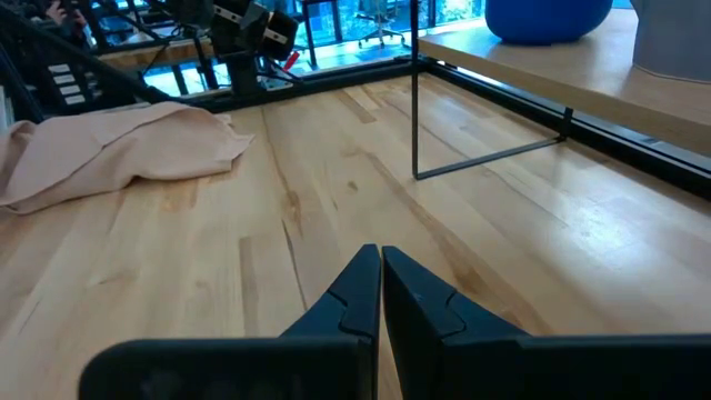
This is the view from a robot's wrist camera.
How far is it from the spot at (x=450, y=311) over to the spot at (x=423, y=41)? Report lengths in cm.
Approximately 29.9 centimetres.
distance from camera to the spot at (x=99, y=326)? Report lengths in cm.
Approximately 27.4 centimetres.
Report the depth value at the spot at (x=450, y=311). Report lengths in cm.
Approximately 6.7 centimetres.
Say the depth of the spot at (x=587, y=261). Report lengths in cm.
Approximately 27.9 centimetres.
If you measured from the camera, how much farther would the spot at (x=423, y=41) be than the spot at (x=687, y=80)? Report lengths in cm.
Approximately 14.8 centimetres.
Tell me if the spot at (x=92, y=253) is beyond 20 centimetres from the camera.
Yes.
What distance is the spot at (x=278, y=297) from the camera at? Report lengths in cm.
Approximately 28.0 centimetres.
